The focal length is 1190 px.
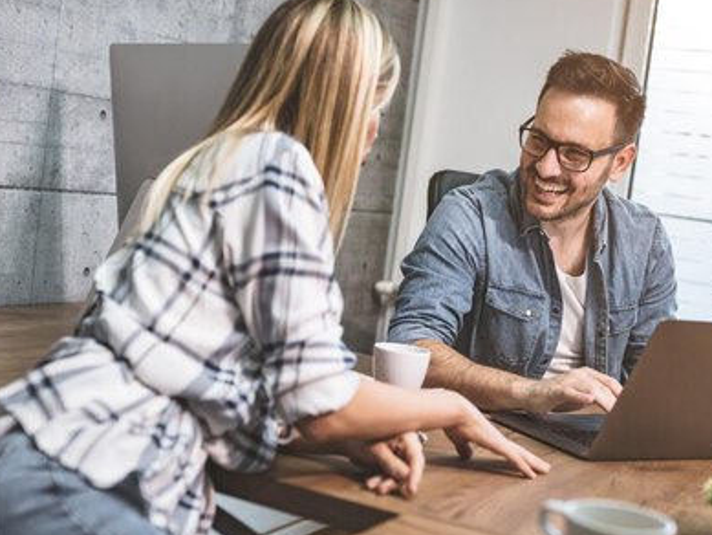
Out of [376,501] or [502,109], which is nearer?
[376,501]

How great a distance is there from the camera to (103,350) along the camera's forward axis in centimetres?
129

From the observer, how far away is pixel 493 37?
4.46 metres

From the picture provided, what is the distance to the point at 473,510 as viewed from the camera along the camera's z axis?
1.23 m

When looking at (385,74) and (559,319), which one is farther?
(559,319)

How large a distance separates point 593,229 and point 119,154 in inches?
42.9

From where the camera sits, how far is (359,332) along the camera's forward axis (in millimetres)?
4423

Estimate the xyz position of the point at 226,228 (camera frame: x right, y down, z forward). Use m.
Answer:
(-0.14, -0.04, 1.30)

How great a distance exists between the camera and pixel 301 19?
4.72 feet

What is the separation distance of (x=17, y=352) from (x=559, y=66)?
1215mm

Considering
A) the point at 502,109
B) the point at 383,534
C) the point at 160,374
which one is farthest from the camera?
the point at 502,109

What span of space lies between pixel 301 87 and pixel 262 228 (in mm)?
247

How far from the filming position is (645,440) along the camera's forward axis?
5.25 ft

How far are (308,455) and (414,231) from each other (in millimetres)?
3095

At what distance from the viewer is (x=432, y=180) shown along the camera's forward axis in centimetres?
305

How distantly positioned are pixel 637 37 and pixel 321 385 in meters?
3.29

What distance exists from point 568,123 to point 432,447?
1062 millimetres

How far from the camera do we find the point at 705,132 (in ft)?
13.8

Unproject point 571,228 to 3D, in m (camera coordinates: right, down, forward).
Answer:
(0.45, -0.08, 2.49)

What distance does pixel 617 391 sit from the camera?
6.04ft

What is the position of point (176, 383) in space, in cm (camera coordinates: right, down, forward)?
(-19, 12, 127)

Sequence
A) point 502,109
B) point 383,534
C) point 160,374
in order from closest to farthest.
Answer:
point 383,534
point 160,374
point 502,109

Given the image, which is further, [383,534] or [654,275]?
[654,275]
